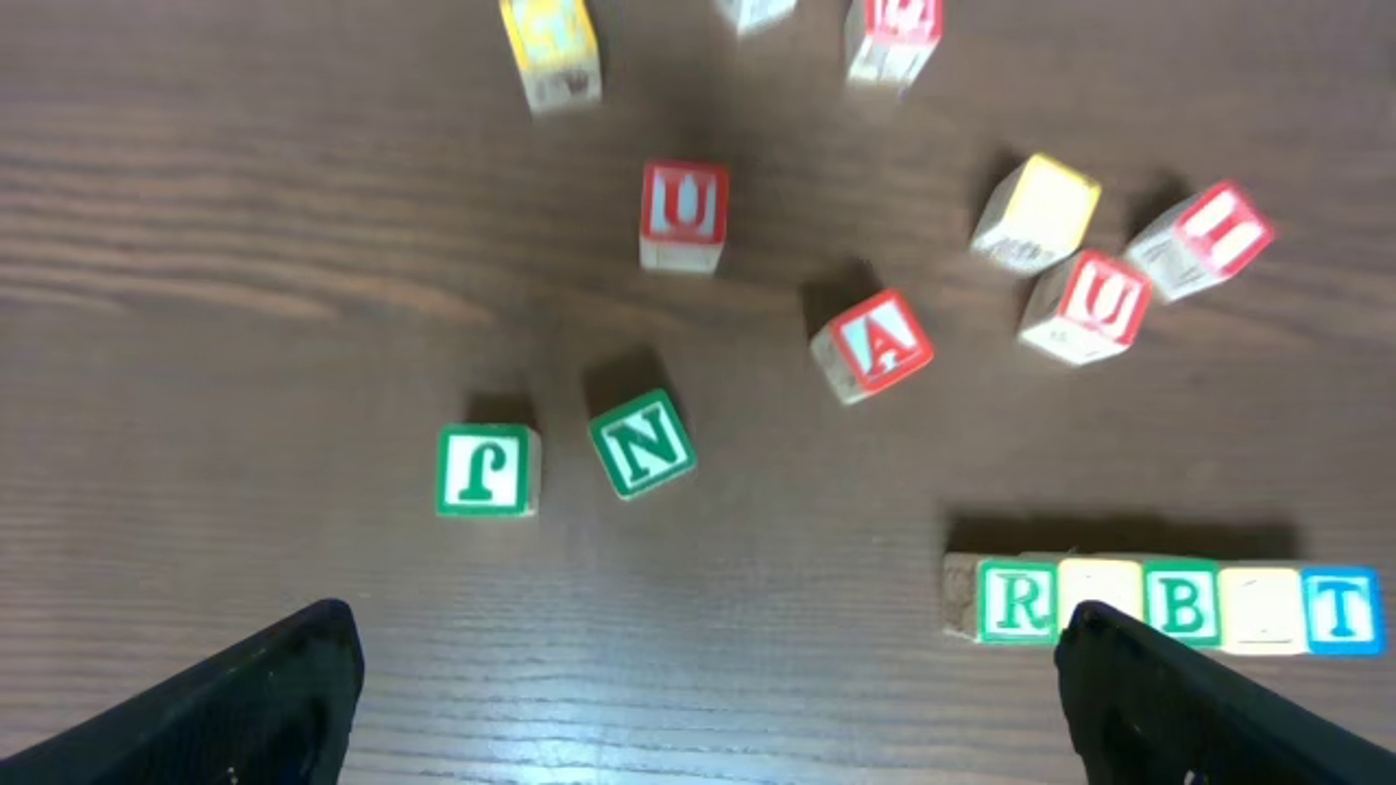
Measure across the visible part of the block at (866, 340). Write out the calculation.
Physical span ≈ 3.0 cm
Endpoints: (849, 310), (891, 384)
Span in pixels = √((891 − 849)² + (384 − 310)²) = 85 px
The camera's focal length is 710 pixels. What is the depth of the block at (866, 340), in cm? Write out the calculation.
Distance = focal length × physical span / span in pixels = 710 × 3.0 / 85 = 25.1 cm
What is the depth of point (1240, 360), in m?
0.297
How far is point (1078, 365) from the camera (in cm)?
29.0
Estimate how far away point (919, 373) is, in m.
0.284
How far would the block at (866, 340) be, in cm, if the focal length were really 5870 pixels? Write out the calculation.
Distance = focal length × physical span / span in pixels = 5870 × 3.0 / 85 = 207.2 cm
